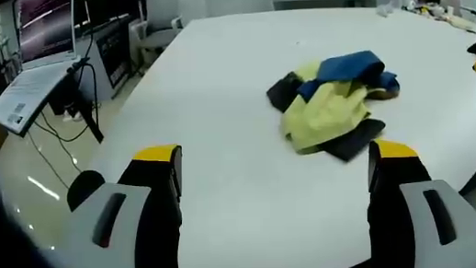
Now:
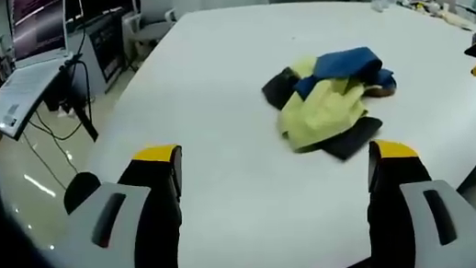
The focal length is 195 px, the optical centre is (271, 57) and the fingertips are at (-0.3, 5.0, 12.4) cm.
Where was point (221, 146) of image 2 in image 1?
[224, 148]
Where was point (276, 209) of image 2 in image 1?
[277, 208]
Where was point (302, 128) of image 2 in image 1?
[305, 130]
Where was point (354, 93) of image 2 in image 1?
[357, 95]
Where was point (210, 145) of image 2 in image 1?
[213, 146]
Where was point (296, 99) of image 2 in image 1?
[299, 102]
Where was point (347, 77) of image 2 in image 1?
[350, 80]
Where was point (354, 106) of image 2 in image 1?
[357, 108]
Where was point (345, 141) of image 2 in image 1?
[349, 143]
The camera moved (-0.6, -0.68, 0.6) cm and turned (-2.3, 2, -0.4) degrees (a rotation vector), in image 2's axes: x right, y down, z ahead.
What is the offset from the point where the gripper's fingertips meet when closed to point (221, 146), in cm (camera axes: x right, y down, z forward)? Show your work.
Match in image 1: (224, 148)
Lens distortion: too large to triangulate
Depth by eye ≈ 25.8 cm
Right of the camera ≈ -7.3 cm
Down from the camera ≈ 13.1 cm
Offset = (right, down, depth) - fingertips = (-7.3, 13.1, 25.8) - (-0.3, 5.0, 12.4) = (-7.0, 8.1, 13.4) cm
Would closing now pinch that exact spot? no
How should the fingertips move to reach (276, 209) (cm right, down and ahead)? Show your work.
Match in image 1: (277, 208)
Lens distortion: large, but it mostly cancels out here
Corrected for the turn = (277, 208) rotated by (2.3, -2, 0.4) degrees = (269, 196)
Disparity in y = 196 - 209 = -13 px
Pixels from centre = 196 - 57 = 139 px
Depth = (focal length * move down - pixels from centre * move ahead) / disparity = (195 * (-0.68) - 139 * 0.6) / (-13) = (-132.6 - 83.4) / (-13) = -216 / (-13) = 16.6 cm
Right of the camera ≈ 0.5 cm
Down from the camera ≈ 16.6 cm
Offset = (right, down, depth) - fingertips = (0.5, 16.6, 16.6) - (-0.3, 5.0, 12.4) = (0.8, 11.6, 4.2) cm
Would closing now pinch that exact spot? no
